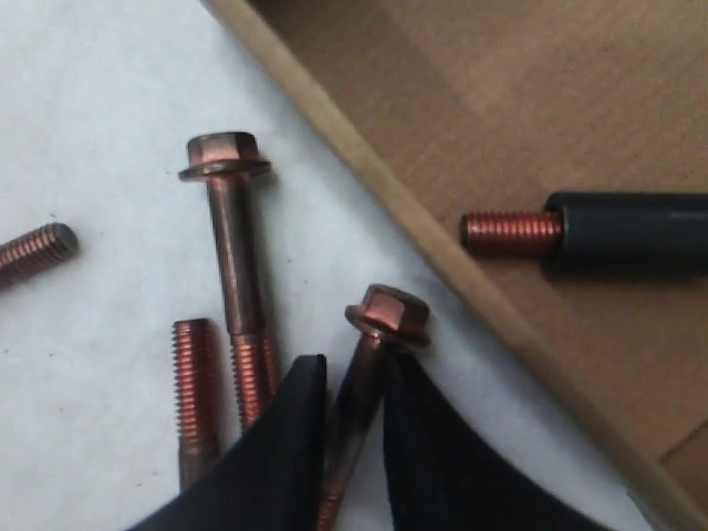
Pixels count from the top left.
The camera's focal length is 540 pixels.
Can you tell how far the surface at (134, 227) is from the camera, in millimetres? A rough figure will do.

Approx. 133 millimetres.

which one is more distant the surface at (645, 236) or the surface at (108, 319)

The surface at (108, 319).

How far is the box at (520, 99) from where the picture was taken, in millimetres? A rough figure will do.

Approx. 125 millimetres.

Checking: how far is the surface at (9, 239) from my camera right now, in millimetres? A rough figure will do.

Approx. 134 millimetres.

